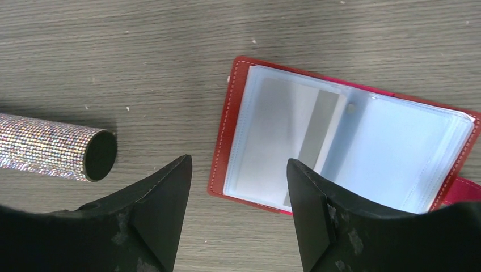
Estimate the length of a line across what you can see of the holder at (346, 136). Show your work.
Physical size ≈ 15.6 cm
Opposite edges: (221, 125), (450, 179)
Apparent size = √((450 − 221)² + (179 − 125)²) = 235 px
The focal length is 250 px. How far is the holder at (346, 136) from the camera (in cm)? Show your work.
Distance = focal length × physical size / apparent size = 250 × 15.6 / 235 = 16.6 cm
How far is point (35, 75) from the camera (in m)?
0.186
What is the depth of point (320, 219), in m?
0.088
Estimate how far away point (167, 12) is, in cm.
15.9
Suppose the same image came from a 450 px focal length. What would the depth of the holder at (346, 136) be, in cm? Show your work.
Distance = focal length × physical size / apparent size = 450 × 15.6 / 235 = 29.9 cm
